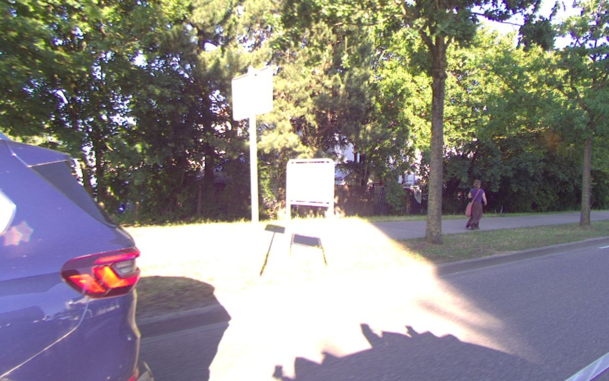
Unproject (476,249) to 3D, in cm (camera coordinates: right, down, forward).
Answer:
(352, 116, 991)

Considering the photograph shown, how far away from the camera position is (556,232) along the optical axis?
47.8 ft

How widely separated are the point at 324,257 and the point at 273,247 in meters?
1.48

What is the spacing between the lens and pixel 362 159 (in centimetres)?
2868

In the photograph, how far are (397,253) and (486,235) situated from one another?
204 inches

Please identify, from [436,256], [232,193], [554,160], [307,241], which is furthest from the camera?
[554,160]

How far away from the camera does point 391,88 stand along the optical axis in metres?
24.6

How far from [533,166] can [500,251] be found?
17.6m

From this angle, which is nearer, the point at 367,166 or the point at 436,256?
the point at 436,256

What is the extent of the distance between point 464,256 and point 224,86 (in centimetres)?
1154

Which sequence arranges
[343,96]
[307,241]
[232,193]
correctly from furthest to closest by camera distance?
[232,193], [343,96], [307,241]

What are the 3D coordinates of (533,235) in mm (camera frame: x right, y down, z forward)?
(6534, 1217, 13850)

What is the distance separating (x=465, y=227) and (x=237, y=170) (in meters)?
9.55

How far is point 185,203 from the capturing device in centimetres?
1975

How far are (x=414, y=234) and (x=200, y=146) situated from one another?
9083 mm

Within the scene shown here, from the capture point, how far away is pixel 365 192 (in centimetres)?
2796

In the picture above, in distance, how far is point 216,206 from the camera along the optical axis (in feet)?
68.8

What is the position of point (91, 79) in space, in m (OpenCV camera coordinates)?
(-10.01, -5.00, 21.79)

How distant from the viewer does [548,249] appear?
11199 mm

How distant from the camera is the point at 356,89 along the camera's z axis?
20.2m

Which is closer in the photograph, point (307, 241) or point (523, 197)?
point (307, 241)

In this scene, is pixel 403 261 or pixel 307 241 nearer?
pixel 403 261

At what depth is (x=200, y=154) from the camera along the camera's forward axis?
17.9 metres
